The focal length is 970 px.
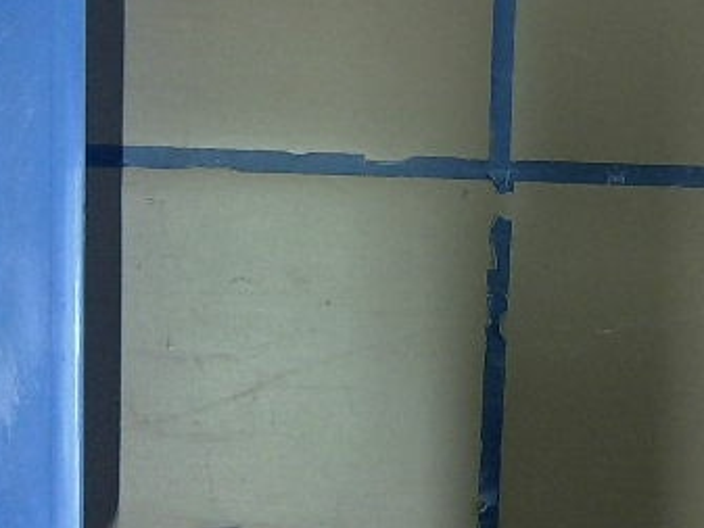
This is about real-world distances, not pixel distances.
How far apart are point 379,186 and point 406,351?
78mm

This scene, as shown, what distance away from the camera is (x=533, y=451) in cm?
45.8

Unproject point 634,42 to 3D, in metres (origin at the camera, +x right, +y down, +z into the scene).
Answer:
(0.127, -0.100, 0.422)

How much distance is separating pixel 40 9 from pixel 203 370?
179 millimetres

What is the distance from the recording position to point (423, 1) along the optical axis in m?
0.428

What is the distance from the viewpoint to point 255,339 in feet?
1.510

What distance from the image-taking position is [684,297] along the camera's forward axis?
43.9cm

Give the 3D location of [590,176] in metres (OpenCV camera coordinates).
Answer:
(0.109, -0.040, 0.434)

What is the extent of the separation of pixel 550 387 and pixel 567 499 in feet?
0.182

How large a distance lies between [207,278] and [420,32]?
14.9 cm

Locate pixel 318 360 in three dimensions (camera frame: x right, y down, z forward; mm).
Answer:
(-15, 44, 459)

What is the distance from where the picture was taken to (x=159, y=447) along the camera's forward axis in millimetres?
473

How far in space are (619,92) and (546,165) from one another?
4.7 cm

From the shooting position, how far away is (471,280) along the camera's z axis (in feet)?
1.466

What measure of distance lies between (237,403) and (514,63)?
0.204 meters

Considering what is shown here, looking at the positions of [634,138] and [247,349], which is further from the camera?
[247,349]

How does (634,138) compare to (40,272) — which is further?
(40,272)

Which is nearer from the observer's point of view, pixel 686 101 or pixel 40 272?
pixel 686 101

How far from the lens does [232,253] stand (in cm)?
45.4

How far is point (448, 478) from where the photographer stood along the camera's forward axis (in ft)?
1.520

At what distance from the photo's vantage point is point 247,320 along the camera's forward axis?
1.506 ft
